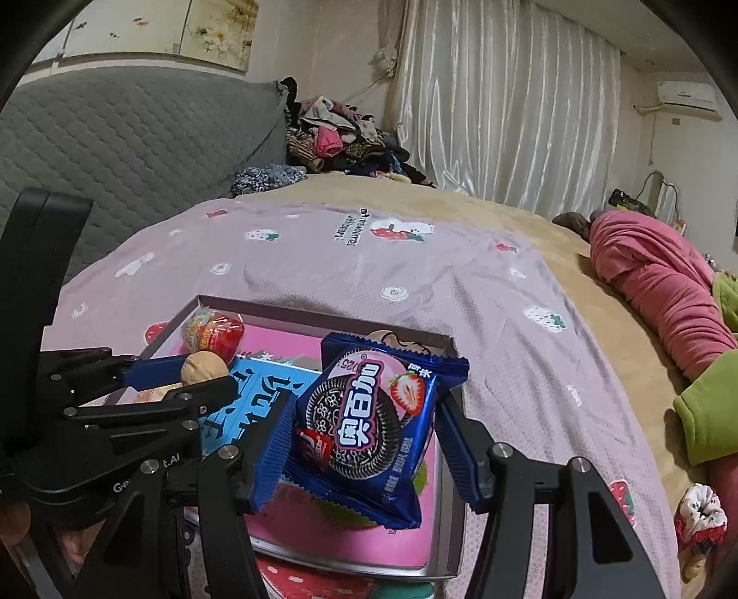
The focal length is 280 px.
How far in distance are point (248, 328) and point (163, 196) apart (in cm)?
72.1

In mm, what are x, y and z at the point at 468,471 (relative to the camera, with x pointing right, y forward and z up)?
(29, 69, -42)

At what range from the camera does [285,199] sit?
0.843m

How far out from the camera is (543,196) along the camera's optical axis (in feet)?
6.702

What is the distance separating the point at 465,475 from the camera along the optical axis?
0.233 feet

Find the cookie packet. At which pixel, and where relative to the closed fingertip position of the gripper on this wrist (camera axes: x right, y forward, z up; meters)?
[369, 424], offset (0.000, -0.033, 0.000)

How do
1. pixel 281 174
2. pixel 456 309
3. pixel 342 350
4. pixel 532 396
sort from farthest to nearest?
pixel 281 174, pixel 456 309, pixel 532 396, pixel 342 350

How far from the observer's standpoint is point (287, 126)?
52.88 inches

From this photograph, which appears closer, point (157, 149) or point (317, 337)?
point (317, 337)

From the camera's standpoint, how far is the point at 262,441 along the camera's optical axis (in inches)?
3.03

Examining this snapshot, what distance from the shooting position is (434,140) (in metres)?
1.890

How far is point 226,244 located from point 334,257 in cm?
21.5

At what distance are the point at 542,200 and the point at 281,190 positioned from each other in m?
2.309

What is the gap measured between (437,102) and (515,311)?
7.295 ft

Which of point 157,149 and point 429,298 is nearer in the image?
point 429,298

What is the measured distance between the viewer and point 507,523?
45 millimetres

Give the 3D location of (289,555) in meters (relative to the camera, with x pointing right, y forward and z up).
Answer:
(-0.050, 0.133, -0.152)

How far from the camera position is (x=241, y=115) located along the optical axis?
0.921m
